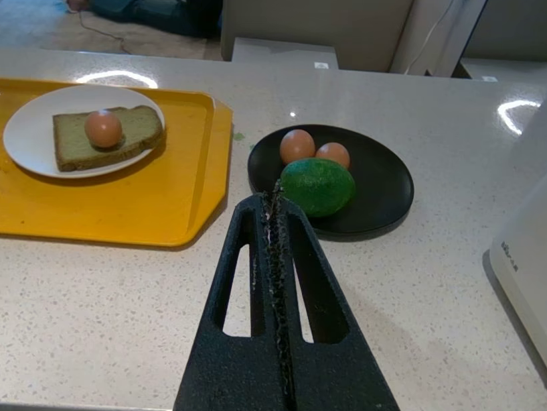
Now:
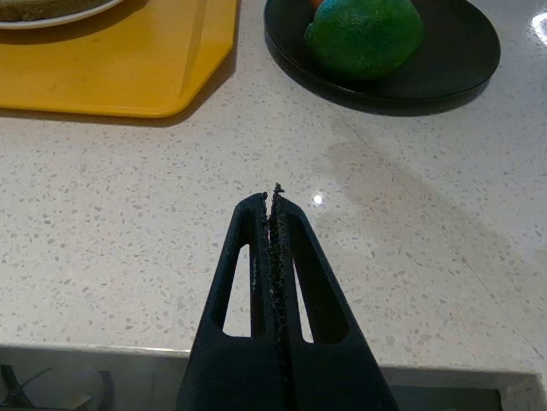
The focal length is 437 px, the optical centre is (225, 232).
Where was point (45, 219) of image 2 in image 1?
[98, 320]
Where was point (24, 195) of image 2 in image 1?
[82, 302]
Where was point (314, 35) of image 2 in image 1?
[281, 189]
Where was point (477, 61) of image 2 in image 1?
[397, 200]
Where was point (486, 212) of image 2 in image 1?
[398, 314]
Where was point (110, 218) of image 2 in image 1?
[141, 319]
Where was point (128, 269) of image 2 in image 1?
[154, 355]
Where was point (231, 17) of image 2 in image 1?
[224, 171]
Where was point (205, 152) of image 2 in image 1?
[205, 270]
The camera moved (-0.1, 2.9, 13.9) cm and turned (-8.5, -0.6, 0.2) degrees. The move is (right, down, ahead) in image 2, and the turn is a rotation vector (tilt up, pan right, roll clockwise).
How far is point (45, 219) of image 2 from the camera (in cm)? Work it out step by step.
In image 1: (98, 320)
Lens distortion: small
With the camera's turn undone = (98, 320) rotated by (8.5, 0.6, -0.2) degrees = (105, 254)
Parallax in x = 105 − 45 = 60 px
Pixels from centre = 105 − 225 = -120 px
Depth = (focal length × move right − pixels from centre × move ahead) / parallax = (437 × (-0.1) − (-120) × 13.9) / 60 = (-43.7 − (-1668)) / 60 = 1624.3 / 60 = 27.1 cm
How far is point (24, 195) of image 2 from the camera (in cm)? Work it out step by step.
In image 1: (82, 302)
Lens distortion: small
With the camera's turn undone = (82, 302) rotated by (8.5, 0.6, -0.2) degrees = (89, 237)
Parallax in x = 89 − 24 = 65 px
Pixels from centre = 89 − 225 = -136 px
Depth = (focal length × move right − pixels from centre × move ahead) / parallax = (437 × (-0.1) − (-136) × 13.9) / 65 = (-43.7 − (-1890.4)) / 65 = 1846.7 / 65 = 28.4 cm
